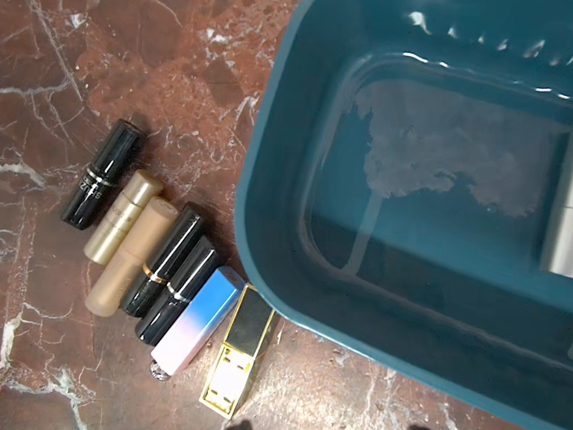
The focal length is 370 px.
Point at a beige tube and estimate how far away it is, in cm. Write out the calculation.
Location: (152, 226)
Edges: (93, 313), (168, 201)
Size in the image = sqrt((168 - 93)^2 + (313 - 201)^2) = 135 px
Physical size ≈ 8.7 cm
Distance = focal length * physical size / size in the image = 370 * 8.7 / 135 = 23.8 cm
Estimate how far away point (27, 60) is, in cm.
28.1
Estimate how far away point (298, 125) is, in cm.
20.5
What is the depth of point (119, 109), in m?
0.265
